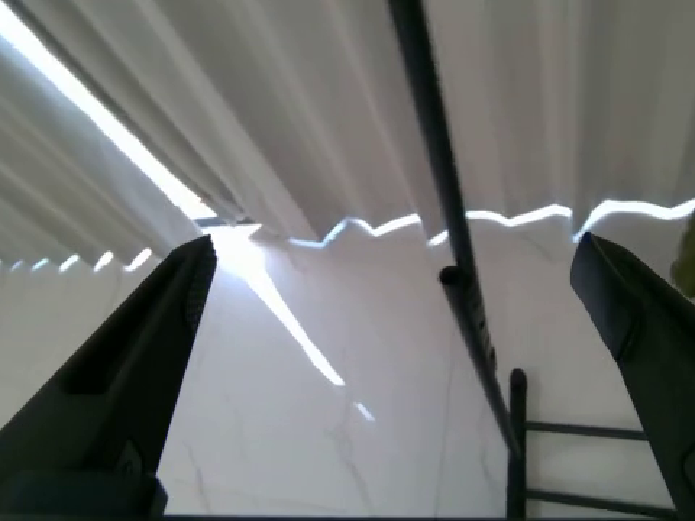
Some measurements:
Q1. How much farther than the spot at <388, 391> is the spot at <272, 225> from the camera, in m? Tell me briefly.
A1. The extra depth of the spot at <272, 225> over the spot at <388, 391> is 0.41 m.

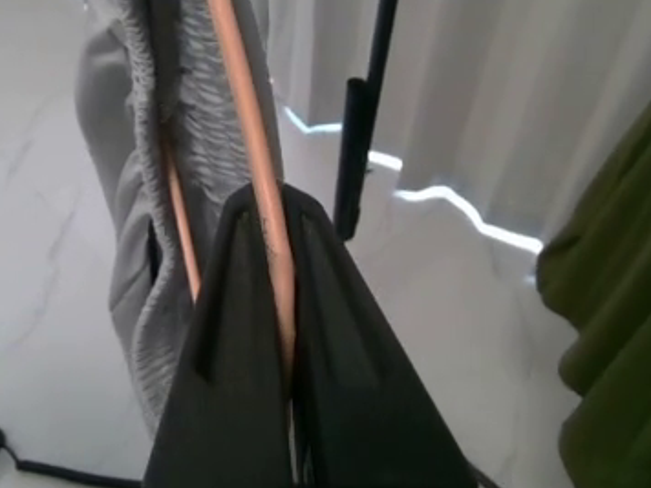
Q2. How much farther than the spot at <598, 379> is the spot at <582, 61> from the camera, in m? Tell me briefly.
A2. The extra depth of the spot at <582, 61> over the spot at <598, 379> is 0.48 m.

